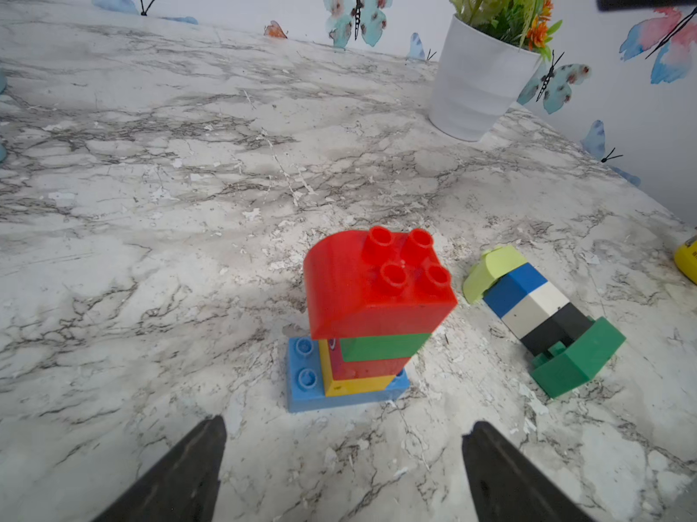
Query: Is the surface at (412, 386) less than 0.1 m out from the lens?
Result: no
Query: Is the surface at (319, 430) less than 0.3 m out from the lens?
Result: yes
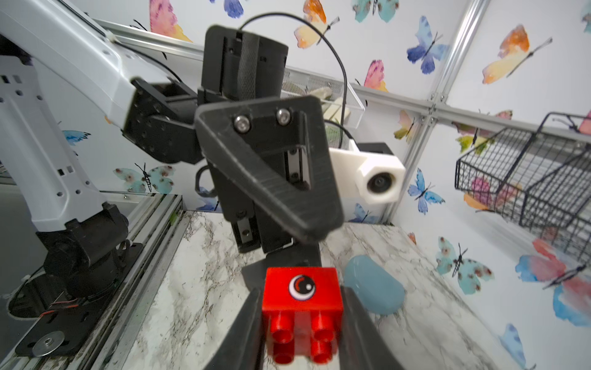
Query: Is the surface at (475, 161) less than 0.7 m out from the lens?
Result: yes
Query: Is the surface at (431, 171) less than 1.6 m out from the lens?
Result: yes
